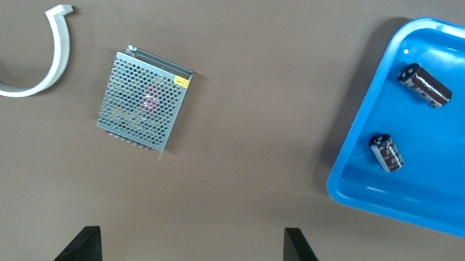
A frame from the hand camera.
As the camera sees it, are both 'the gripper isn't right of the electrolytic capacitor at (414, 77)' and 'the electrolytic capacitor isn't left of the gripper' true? yes
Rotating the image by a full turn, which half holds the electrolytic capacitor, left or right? right
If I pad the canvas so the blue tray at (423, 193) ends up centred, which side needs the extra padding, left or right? right
